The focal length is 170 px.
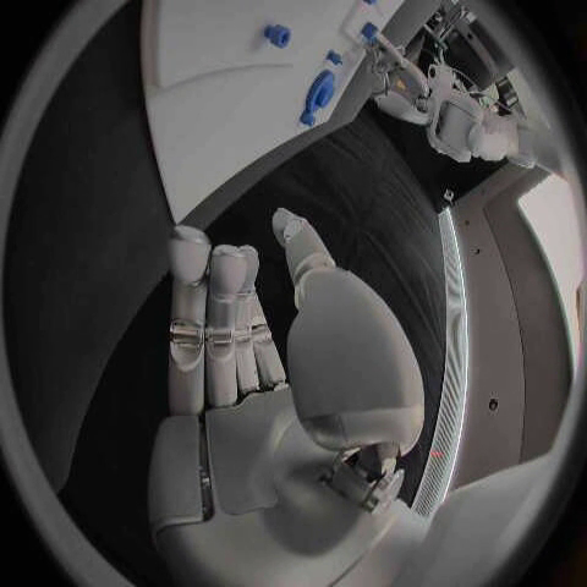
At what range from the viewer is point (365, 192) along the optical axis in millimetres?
1092

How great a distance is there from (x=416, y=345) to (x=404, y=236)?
0.768 meters

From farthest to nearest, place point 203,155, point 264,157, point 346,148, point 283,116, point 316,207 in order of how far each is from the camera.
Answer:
point 346,148 → point 316,207 → point 264,157 → point 283,116 → point 203,155

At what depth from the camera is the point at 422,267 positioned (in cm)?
131.7

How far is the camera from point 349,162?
3.607ft

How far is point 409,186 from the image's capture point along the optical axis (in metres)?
1.613

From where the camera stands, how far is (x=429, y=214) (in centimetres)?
181.8

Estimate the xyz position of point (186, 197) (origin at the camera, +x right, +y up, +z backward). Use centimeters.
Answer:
(-10.1, 7.5, -13.3)

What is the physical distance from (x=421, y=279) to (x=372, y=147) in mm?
1224

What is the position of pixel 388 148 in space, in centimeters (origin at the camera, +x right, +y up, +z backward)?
(130.4, 152.4, -161.0)

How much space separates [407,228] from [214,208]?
1.740 m

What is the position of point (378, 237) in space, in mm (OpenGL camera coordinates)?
(636, 315, -1047)

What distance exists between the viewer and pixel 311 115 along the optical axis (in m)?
0.200

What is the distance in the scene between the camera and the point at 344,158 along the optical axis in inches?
42.63

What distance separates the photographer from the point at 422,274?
1292 mm

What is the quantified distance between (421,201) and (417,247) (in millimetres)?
959

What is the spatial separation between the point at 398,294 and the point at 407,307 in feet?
0.508

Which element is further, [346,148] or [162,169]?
[346,148]

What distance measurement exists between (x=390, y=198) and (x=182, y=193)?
1.680 meters

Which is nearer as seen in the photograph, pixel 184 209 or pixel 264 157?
pixel 184 209

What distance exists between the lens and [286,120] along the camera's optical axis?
0.182m

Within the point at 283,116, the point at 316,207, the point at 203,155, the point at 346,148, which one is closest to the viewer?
the point at 203,155
